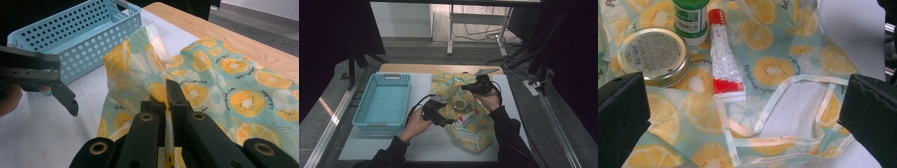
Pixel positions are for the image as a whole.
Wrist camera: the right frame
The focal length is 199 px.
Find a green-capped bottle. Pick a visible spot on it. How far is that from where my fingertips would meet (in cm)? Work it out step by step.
Where the fingertips would meet: pixel (740, 90), depth ≈ 10.8 cm
Green-capped bottle: pixel (690, 12), depth ≈ 20.0 cm
Forward = object depth - fingertip depth = 20.0 - 10.8 = 9.2 cm
Right of the fingertips ≈ -4.6 cm
Down from the fingertips ≈ -8.3 cm
Straight-line distance = √(forward² + right² + down²) = √(9.2² + (-4.6)² + (-8.3)²) = 13.2 cm
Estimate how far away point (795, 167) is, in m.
0.19
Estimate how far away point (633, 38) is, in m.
0.21
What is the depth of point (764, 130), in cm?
19.9
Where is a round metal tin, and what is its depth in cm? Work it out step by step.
Location: (654, 55)
Edge pixels: (617, 57), (688, 57)
Apparent span = 688 - 617 = 71 px
True span ≈ 7.0 cm
Depth = focal length × true span / apparent span = 199 × 7.0 / 71 = 19.6 cm
